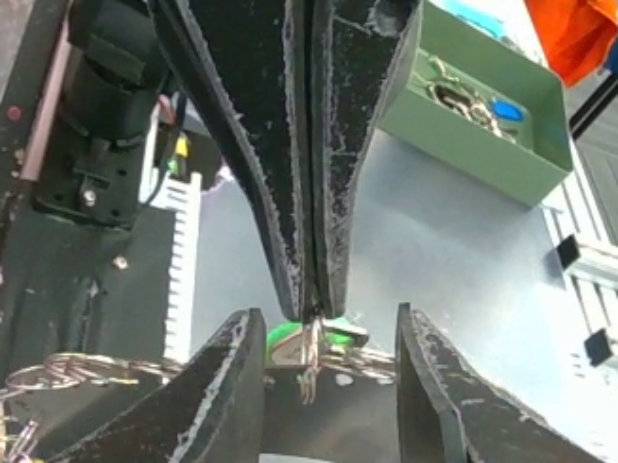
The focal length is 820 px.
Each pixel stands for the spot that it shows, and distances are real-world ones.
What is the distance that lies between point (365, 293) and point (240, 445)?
0.55 meters

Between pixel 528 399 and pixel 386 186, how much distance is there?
228 mm

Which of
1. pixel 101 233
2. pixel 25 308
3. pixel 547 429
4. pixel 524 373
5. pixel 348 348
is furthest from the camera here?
pixel 524 373

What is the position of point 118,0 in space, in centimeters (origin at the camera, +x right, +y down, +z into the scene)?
(-12.1, -14.7, 52.0)

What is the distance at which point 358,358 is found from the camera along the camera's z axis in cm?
18.5

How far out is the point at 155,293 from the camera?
558 millimetres

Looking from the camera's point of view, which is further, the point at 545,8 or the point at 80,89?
the point at 545,8

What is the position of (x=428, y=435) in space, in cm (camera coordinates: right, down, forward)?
(1.4, 2.3, 9.4)

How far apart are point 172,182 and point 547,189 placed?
40.0 cm

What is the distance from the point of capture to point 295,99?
14.4 cm

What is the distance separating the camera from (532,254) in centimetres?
79.9

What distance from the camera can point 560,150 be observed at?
34.07 inches

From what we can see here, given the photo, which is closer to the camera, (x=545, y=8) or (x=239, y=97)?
(x=239, y=97)

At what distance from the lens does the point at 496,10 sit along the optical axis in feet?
3.64

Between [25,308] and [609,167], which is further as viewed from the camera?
[609,167]

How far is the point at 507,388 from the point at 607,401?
0.375 feet

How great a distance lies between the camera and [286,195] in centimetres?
15.7

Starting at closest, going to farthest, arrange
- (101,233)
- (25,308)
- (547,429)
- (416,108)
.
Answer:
(547,429)
(25,308)
(101,233)
(416,108)

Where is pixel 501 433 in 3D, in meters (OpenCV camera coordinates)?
(0.020, 0.021, 0.085)

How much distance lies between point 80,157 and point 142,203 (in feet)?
0.18

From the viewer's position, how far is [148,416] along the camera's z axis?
9.3 cm

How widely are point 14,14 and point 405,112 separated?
0.36 m

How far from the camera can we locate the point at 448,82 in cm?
91.5
